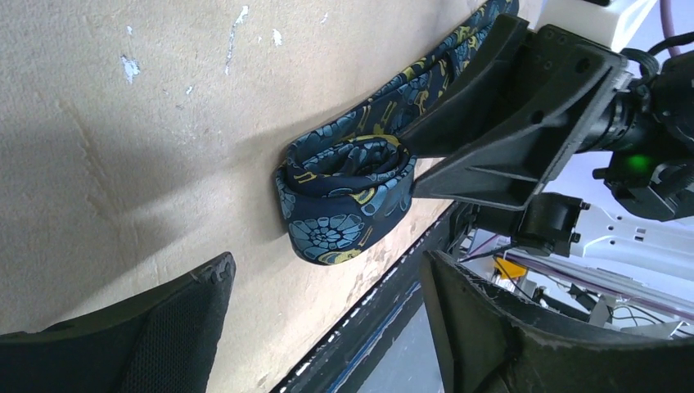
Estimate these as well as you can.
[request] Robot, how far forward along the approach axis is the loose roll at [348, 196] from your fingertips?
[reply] It's 0.04m.
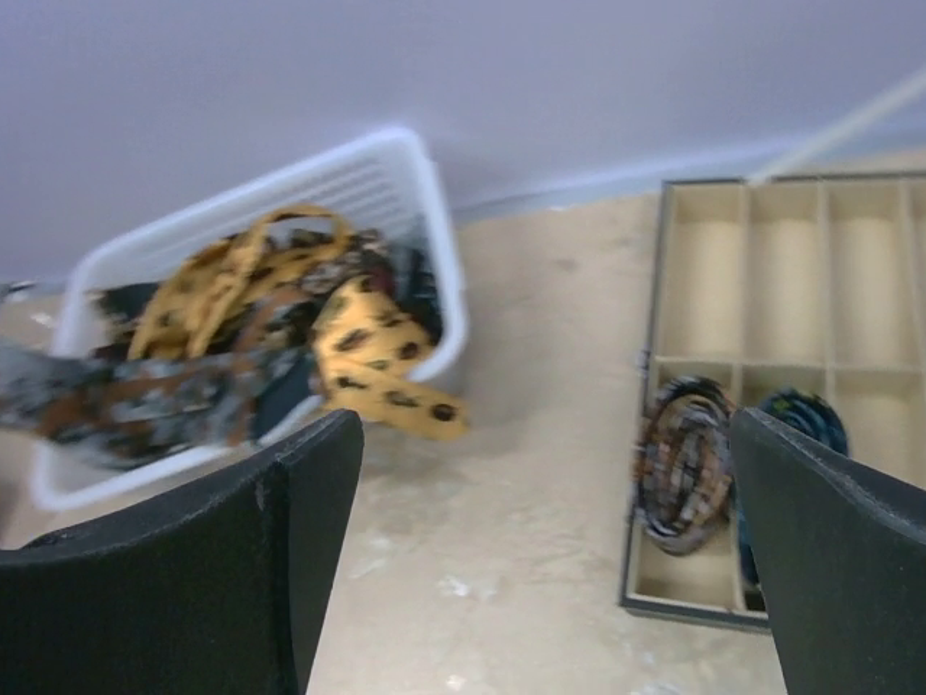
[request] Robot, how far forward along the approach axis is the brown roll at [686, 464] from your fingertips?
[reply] It's 0.12m.
